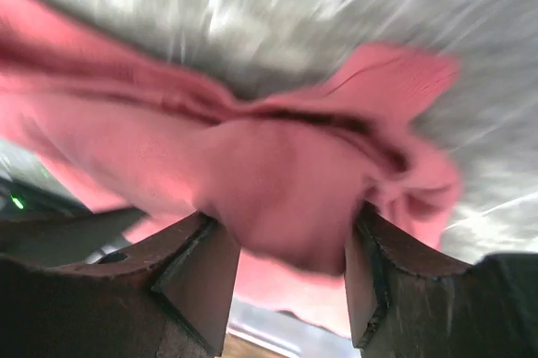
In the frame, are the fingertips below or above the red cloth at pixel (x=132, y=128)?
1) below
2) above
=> 1) below
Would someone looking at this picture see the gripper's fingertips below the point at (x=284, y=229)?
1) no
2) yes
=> 1) no
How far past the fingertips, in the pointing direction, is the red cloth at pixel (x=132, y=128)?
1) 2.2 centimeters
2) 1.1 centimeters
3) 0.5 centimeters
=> 1) 2.2 centimeters
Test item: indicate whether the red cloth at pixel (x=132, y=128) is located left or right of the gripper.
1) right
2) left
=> 2) left
